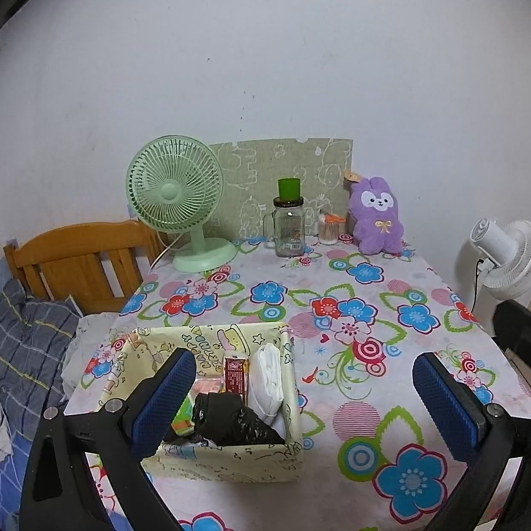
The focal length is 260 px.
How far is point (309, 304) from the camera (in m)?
0.479
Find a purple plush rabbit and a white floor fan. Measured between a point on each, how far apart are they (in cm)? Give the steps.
Purple plush rabbit: pixel (374, 216), depth ~ 63.4 cm
White floor fan: pixel (508, 259), depth ~ 64.6 cm
Gap across the image ~ 48.5 cm
Depth gap = 64.6 - 63.4 = 1.2 cm
Straight-line distance = sqrt(gap across the image**2 + depth gap**2) = sqrt(48.5**2 + 1.2**2) = 48.5 cm
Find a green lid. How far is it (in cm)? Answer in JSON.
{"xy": [289, 189], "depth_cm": 57.8}
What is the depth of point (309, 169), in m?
0.680
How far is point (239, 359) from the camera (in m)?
0.246
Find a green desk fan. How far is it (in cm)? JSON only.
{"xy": [176, 199], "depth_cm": 46.2}
